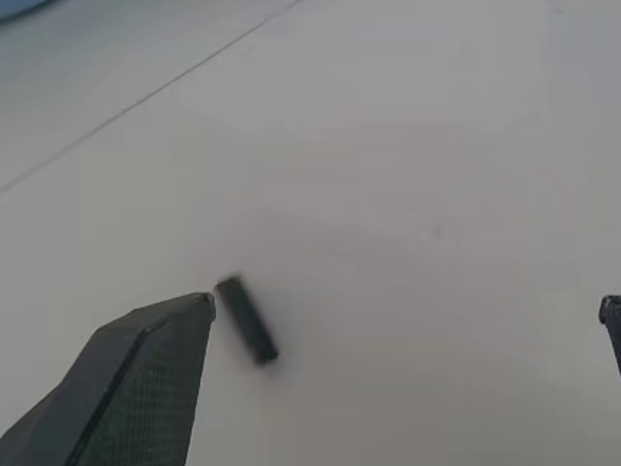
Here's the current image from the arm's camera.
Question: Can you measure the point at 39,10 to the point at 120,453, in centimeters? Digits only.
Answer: 33.0

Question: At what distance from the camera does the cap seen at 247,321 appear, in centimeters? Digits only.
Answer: 18.4

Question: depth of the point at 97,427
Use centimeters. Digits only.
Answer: 6.2

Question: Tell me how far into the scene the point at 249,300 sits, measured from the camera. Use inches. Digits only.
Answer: 7.5

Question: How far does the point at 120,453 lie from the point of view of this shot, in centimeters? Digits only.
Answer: 6.6

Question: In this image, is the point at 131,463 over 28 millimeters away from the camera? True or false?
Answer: True.

